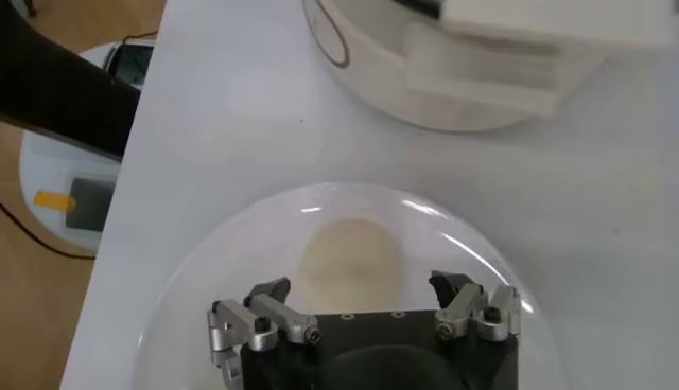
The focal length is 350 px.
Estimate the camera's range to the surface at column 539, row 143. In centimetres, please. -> approximately 32.4 cm
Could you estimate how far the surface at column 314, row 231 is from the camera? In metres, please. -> approximately 0.289 m
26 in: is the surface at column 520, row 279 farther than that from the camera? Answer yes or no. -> no
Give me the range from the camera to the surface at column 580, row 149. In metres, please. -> approximately 0.324 m
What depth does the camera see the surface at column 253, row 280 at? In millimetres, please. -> approximately 283 mm
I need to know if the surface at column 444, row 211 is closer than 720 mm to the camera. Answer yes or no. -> yes
